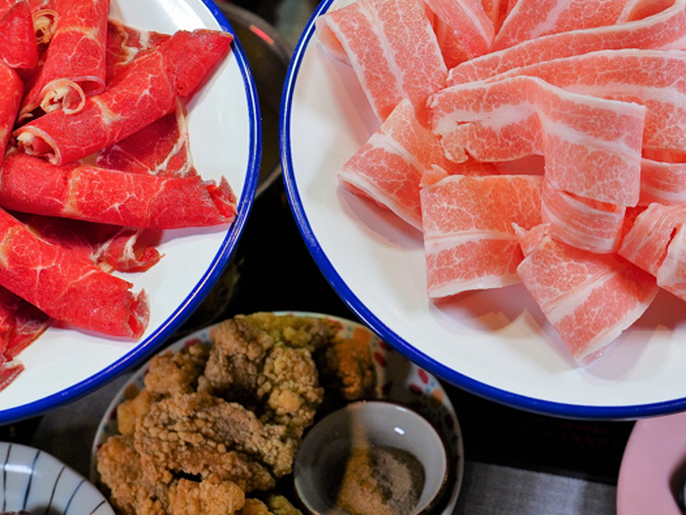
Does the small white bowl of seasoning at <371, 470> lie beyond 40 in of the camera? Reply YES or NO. NO
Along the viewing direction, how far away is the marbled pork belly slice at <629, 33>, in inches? Its depth is about 13.8 in.
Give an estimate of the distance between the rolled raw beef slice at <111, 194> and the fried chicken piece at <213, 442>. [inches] approx 4.5 in
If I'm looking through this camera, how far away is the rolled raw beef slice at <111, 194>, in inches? Estimated at 14.8 in.
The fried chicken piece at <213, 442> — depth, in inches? It's 15.6 in away.
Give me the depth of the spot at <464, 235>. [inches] 13.6 in.
